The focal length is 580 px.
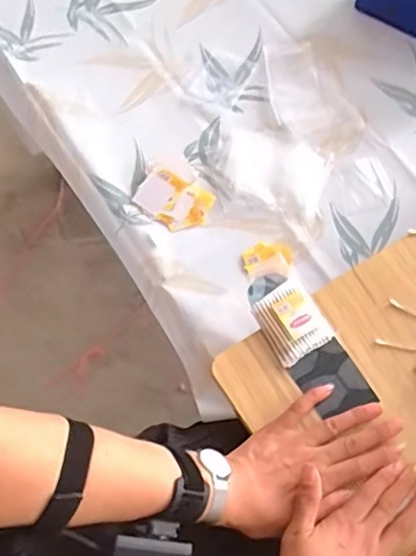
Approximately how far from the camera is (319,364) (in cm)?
58.0

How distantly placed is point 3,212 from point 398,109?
86.2cm

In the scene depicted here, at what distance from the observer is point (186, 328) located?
68.2 centimetres

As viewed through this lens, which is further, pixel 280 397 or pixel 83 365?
pixel 83 365

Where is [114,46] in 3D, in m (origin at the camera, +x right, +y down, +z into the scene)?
(-0.126, -0.314, 0.849)

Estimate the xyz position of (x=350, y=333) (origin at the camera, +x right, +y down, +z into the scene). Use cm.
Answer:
(14.9, 5.9, 59.4)

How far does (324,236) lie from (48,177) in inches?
32.30

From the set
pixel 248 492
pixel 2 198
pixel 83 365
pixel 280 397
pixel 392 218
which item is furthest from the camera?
pixel 2 198

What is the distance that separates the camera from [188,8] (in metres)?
0.869

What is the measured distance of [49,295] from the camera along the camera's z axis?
127.3 centimetres

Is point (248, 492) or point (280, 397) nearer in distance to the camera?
point (248, 492)

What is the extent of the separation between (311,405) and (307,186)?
0.302m

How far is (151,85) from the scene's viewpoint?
822 mm

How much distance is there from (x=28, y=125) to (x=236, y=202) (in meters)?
0.313

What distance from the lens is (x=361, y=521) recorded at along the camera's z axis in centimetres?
48.7

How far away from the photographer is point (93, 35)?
0.864 m

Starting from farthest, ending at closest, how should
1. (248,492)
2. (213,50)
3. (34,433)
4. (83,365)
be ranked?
(83,365), (213,50), (248,492), (34,433)

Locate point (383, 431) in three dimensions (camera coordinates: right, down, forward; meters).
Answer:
(0.170, 0.148, 0.536)

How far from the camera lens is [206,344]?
2.197 feet

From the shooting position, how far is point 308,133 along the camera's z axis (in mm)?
768

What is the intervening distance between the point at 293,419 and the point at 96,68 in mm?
561

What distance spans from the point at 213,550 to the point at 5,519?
0.203m

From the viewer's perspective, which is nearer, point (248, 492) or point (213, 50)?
point (248, 492)
